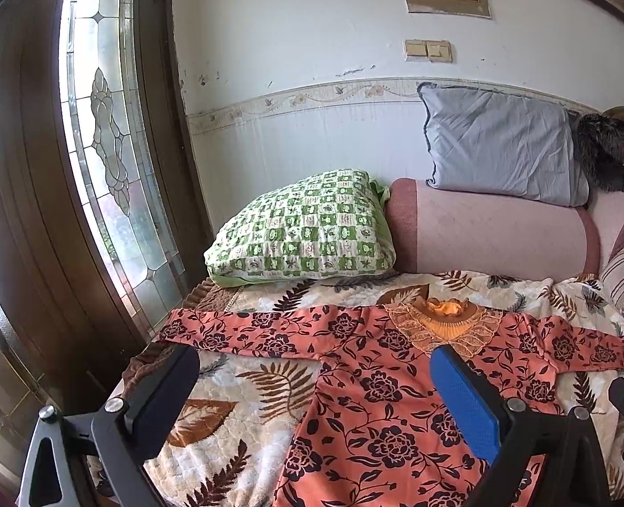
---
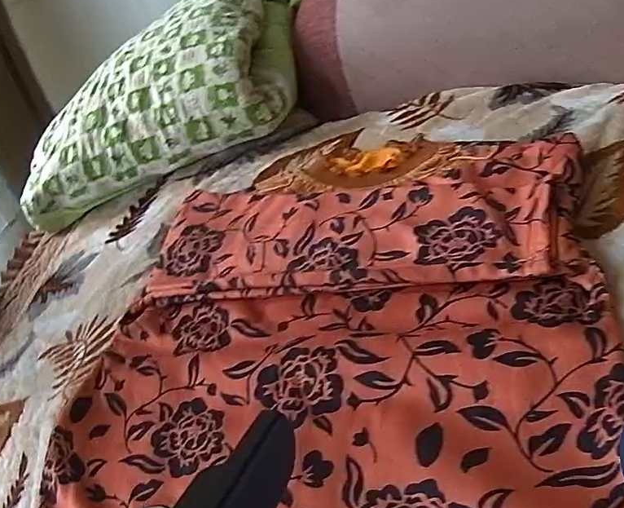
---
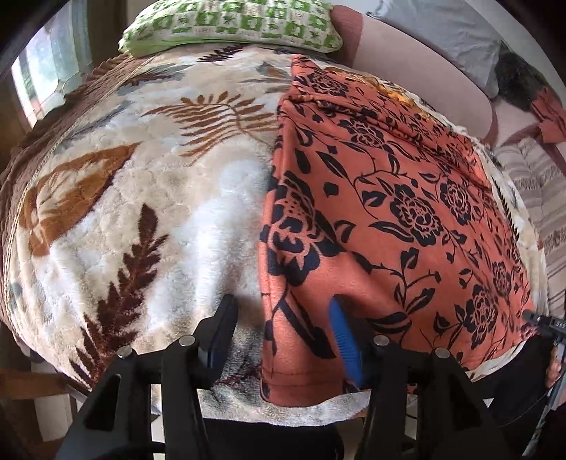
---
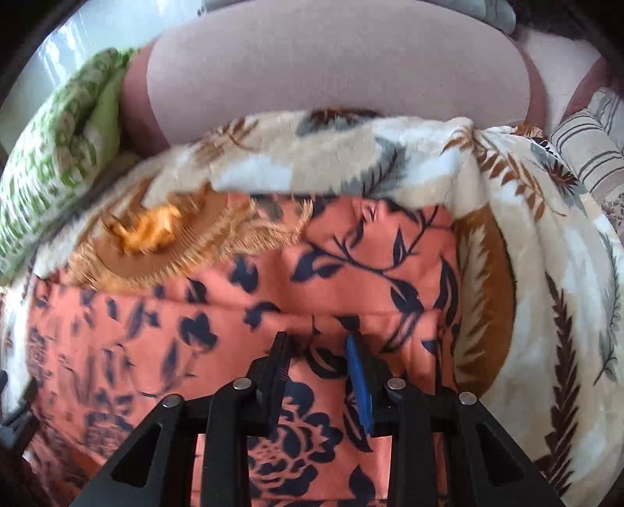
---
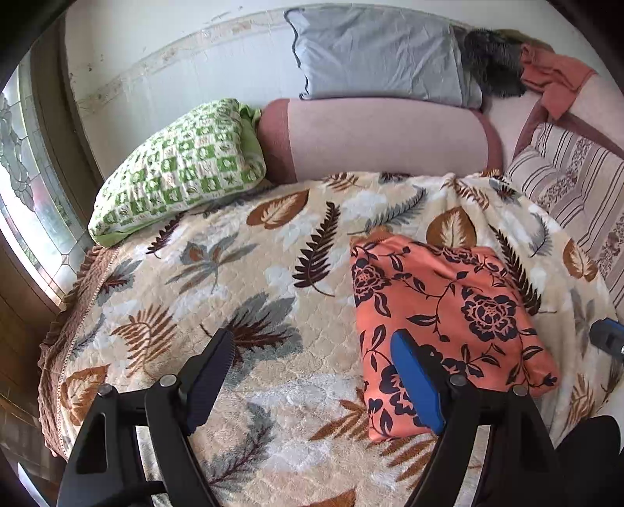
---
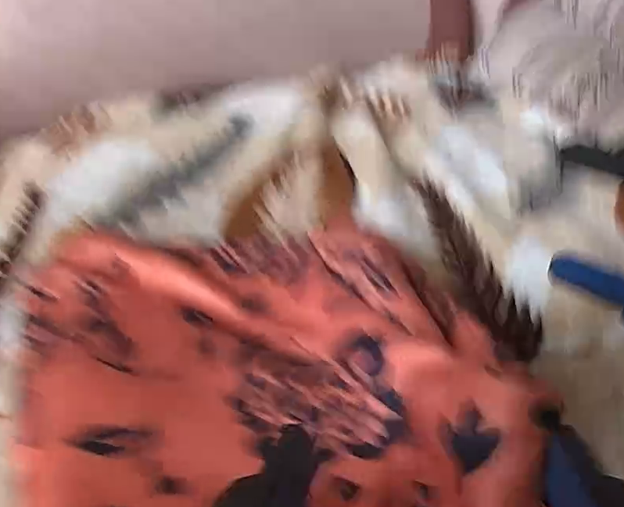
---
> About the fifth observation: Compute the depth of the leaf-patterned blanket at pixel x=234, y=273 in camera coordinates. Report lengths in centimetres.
38.7 cm
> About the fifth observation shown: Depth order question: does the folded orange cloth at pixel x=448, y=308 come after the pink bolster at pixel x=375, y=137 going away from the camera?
nope
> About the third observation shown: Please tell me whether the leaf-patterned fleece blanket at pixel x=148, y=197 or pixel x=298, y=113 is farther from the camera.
pixel x=298, y=113
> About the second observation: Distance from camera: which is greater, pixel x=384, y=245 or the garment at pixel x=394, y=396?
pixel x=384, y=245
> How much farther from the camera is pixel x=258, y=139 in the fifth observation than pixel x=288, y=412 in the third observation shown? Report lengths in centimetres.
48.4 cm
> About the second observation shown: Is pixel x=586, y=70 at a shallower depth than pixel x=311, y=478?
nope
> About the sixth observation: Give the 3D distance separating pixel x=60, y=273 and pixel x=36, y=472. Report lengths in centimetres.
14.6 cm
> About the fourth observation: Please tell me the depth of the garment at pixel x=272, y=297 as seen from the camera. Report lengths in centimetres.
12.5 cm
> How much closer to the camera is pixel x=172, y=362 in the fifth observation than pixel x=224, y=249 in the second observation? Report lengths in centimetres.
28.8 cm
